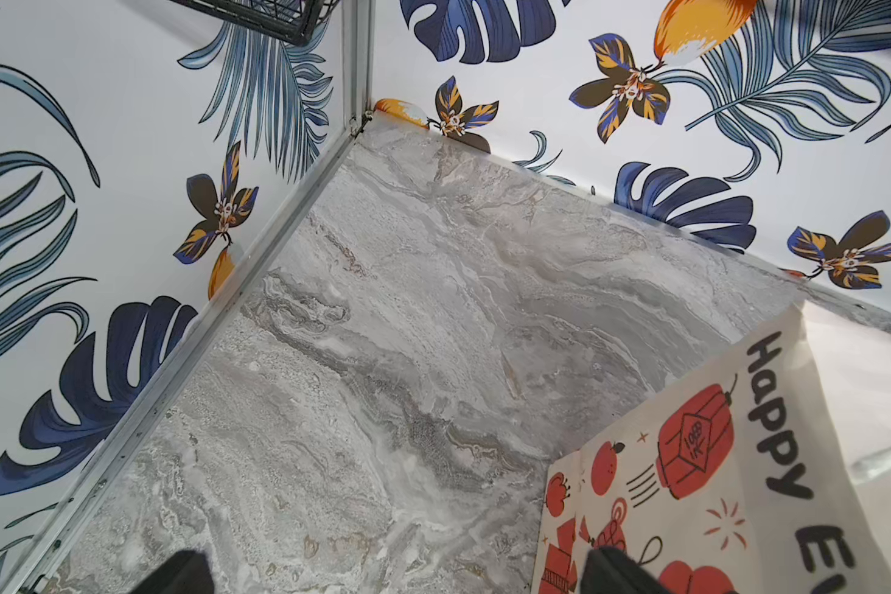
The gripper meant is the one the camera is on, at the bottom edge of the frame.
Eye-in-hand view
Question: Along the line the hand is pointing, how far ahead of the fingertips does the bag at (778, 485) lie? A rough figure will do.
Answer: 6 cm

Question: Give the lateral move that would center the gripper on the bag. A rough figure will do.
Answer: right: 15 cm

